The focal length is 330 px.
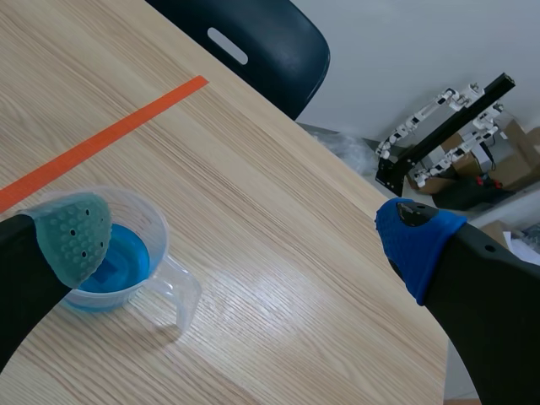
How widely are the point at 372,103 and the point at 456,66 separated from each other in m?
0.42

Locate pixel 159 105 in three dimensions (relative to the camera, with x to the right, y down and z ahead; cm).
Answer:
(-16.1, -13.2, 45.7)

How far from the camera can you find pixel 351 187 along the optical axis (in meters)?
0.56

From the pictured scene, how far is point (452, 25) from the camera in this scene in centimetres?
136.0

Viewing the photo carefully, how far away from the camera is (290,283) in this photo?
0.41 m

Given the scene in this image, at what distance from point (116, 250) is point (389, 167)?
1847mm

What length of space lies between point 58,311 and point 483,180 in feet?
7.46

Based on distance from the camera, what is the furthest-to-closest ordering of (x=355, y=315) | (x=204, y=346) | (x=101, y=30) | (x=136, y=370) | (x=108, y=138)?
1. (x=101, y=30)
2. (x=355, y=315)
3. (x=108, y=138)
4. (x=204, y=346)
5. (x=136, y=370)

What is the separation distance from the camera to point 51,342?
27.2 cm

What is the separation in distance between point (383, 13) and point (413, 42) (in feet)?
0.74

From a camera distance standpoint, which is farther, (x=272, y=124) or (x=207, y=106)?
(x=272, y=124)

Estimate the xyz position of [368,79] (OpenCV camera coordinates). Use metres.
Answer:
(0.426, -0.555, 1.506)

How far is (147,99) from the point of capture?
0.45 meters

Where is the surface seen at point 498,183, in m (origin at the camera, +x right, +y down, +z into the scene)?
(1.401, -0.109, 2.052)

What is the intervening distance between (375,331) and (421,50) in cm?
139.6

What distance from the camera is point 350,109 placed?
1.65 meters

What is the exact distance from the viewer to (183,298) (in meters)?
0.28

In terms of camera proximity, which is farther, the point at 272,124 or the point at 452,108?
the point at 452,108

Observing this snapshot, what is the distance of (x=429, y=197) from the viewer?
2.11 m

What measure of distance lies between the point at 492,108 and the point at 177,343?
175.6cm

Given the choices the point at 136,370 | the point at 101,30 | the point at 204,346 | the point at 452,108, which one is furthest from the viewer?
the point at 452,108

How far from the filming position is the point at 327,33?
1270 mm

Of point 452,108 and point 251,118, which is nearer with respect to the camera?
point 251,118
